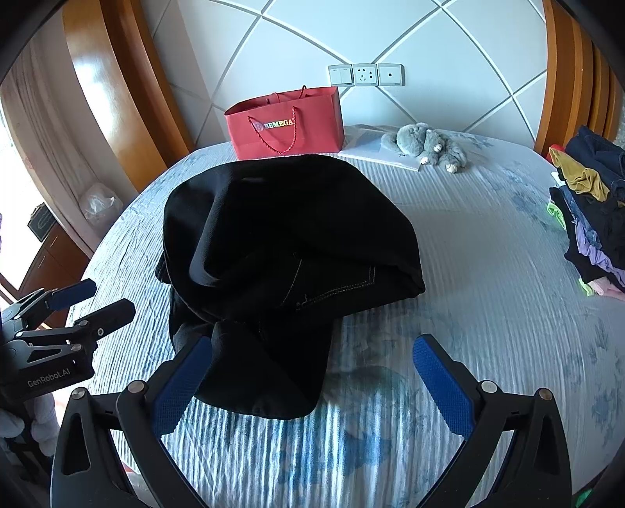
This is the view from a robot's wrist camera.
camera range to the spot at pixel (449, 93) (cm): 59.1
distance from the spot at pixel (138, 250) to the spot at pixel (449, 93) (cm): 107.5
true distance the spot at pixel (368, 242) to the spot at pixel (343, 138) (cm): 38.8
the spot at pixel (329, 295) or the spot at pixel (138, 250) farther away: spot at pixel (138, 250)
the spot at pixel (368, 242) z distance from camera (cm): 28.5
